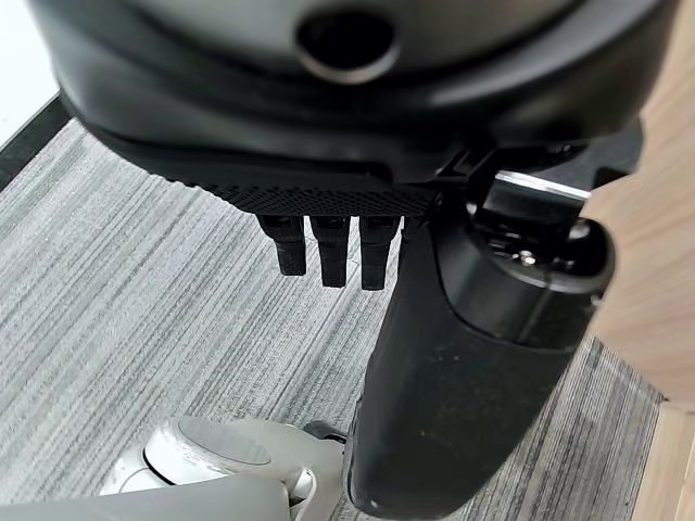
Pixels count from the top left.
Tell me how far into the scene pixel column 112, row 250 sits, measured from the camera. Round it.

54 cm.

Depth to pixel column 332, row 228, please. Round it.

14 cm.

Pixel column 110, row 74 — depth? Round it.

5 cm.

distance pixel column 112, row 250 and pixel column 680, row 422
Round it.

89 cm.

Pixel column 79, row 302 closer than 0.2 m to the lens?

Nope.

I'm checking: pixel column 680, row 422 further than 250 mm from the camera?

Yep.

